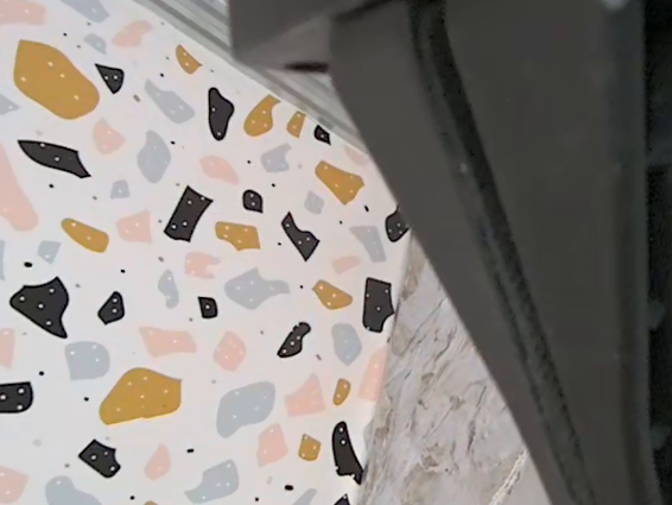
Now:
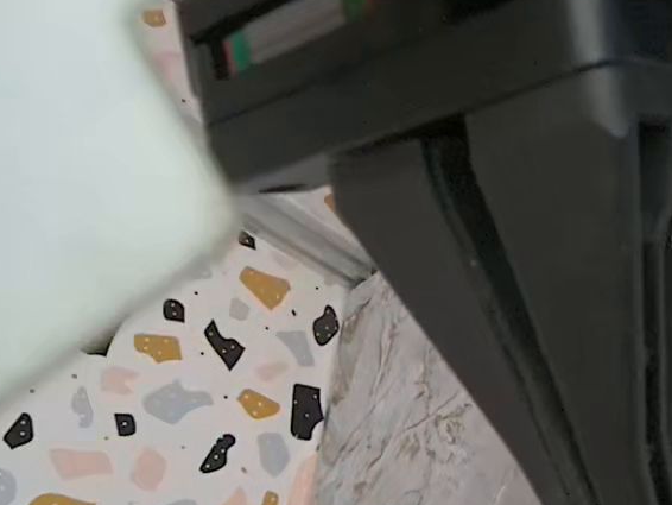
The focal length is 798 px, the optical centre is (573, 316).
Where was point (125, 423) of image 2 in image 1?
[207, 306]
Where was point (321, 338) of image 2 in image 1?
[392, 234]
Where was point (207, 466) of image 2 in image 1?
[284, 351]
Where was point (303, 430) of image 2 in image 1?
[374, 323]
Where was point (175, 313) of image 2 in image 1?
[253, 203]
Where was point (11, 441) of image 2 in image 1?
[104, 317]
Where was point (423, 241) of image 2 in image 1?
moved
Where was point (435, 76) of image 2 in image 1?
moved
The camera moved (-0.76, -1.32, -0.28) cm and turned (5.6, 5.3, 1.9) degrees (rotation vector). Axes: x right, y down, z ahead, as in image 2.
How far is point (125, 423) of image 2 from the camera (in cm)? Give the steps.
Same point in image 1: (207, 306)
Lens distortion: small, but non-square pixels can throw off triangulation
Estimated depth ≈ 65.6 cm
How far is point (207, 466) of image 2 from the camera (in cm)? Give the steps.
Same point in image 1: (284, 351)
Lens distortion: small, but non-square pixels can throw off triangulation
Estimated depth ≈ 69.8 cm
